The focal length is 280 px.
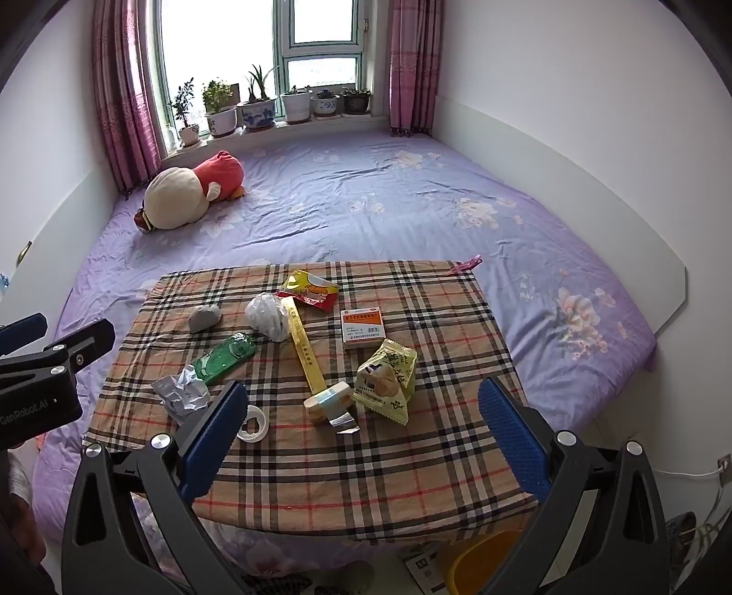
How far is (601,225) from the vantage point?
781 millimetres

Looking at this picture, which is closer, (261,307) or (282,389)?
(282,389)

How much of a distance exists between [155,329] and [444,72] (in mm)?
1959

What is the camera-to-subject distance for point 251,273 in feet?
1.440

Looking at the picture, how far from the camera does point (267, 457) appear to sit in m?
0.235

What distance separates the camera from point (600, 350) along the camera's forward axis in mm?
588

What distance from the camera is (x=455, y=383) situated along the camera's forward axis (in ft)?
0.976

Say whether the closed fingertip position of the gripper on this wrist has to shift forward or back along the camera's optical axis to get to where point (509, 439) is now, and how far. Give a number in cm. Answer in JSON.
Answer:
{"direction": "back", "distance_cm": 4.9}

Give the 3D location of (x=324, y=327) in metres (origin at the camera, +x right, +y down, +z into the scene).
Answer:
(-0.052, 0.033, 0.357)

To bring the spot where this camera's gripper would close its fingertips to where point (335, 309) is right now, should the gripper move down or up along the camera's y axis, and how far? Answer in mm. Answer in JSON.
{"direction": "up", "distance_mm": 26}

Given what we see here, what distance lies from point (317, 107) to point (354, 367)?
1.761 m

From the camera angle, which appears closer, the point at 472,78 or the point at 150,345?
the point at 150,345

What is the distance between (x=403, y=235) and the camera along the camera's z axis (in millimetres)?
925

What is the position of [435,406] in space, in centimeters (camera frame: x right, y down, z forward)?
(7.4, 11.1, 27.9)

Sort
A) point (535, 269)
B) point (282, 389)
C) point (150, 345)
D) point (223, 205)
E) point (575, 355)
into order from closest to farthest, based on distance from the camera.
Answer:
1. point (282, 389)
2. point (150, 345)
3. point (575, 355)
4. point (535, 269)
5. point (223, 205)

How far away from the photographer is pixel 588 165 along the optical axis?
0.751m

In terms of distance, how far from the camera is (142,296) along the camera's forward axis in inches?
26.96

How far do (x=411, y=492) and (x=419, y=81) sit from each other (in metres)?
1.984

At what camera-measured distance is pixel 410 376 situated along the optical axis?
0.273 meters

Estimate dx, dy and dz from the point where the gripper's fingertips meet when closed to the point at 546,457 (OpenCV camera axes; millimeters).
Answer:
(51, 8, -70)

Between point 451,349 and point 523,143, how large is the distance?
4.084 ft

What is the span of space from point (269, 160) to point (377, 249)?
99.9 cm

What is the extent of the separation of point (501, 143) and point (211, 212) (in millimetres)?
1429

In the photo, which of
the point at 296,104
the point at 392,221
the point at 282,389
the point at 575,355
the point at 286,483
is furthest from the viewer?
the point at 296,104

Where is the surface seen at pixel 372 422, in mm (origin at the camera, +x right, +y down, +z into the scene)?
(7, 122, 267)

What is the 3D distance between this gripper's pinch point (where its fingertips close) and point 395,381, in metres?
0.141
